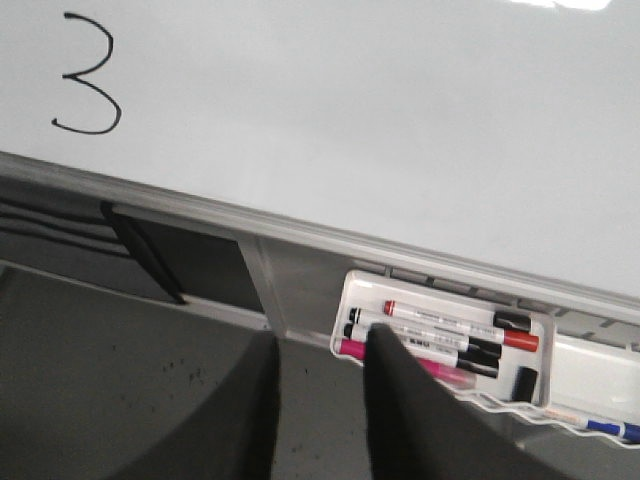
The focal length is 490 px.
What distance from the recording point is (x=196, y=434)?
2.84 inches

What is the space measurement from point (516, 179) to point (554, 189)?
0.02 m

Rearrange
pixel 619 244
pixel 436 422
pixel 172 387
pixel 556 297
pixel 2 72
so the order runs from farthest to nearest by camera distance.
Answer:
1. pixel 172 387
2. pixel 2 72
3. pixel 556 297
4. pixel 619 244
5. pixel 436 422

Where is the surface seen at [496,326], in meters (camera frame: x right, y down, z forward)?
(0.160, 0.090, 0.458)

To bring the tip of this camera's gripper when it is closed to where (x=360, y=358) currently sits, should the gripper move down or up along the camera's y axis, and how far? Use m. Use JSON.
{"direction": "down", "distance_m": 0.087}

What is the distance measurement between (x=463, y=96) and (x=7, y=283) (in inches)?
50.87

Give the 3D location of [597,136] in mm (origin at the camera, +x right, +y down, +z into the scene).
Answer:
(152, -52, 274)

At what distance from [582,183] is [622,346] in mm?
266

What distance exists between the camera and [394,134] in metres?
0.30

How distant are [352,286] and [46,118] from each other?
0.951 feet

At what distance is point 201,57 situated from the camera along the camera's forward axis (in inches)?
12.11

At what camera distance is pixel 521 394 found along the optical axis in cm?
43.6

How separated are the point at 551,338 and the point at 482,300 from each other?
66mm

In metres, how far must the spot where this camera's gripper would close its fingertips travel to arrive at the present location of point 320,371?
1.04

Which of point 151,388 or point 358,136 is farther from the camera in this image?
point 151,388

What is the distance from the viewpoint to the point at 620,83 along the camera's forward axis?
0.848 ft

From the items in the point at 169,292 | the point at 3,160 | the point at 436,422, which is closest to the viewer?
the point at 436,422

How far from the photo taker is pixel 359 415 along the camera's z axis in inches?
42.19

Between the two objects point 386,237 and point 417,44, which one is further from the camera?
point 386,237

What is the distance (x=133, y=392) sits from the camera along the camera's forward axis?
111.2 cm

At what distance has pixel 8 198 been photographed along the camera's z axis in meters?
0.53

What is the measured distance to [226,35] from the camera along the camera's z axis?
29.7 cm

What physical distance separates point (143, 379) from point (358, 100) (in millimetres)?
1022

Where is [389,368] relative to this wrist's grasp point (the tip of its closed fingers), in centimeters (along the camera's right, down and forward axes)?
(1.2, -0.6, -2.6)

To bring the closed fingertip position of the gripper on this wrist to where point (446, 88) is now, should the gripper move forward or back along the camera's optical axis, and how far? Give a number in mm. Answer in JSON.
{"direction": "forward", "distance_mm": 164}

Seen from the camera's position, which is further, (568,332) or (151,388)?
(151,388)

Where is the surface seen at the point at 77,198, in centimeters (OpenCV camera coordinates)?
(-24.4, -3.1, 48.7)
